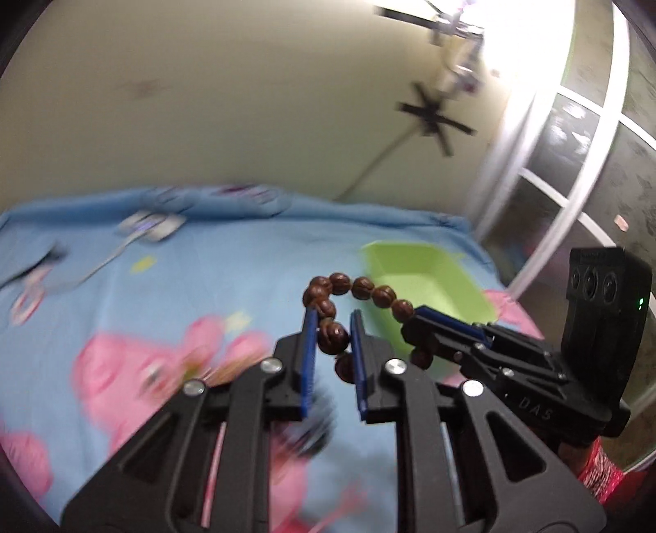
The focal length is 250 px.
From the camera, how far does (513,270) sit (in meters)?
0.56

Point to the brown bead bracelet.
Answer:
(349, 304)

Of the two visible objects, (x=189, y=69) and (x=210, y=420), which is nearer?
(x=210, y=420)

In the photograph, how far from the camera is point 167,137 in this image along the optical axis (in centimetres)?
27.6

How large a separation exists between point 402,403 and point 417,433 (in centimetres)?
1.3

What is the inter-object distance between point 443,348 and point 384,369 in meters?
0.07

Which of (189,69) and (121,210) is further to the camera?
(121,210)

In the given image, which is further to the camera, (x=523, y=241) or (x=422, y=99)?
(x=523, y=241)

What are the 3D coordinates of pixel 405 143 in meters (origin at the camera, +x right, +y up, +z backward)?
(0.142, 0.225, -0.436)

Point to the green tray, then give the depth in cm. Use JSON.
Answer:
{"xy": [431, 263], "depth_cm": 39.9}

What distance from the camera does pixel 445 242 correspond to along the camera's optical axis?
527 millimetres

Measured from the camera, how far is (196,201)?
334 millimetres

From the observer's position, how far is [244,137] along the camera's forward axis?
1.078 feet

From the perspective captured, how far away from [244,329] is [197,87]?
319mm

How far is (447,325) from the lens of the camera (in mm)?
138

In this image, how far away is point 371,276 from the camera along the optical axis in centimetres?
30.7

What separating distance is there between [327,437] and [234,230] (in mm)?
302

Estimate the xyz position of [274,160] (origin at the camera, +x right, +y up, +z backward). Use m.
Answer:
(-0.091, 0.158, -0.374)

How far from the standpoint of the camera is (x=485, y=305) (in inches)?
12.43
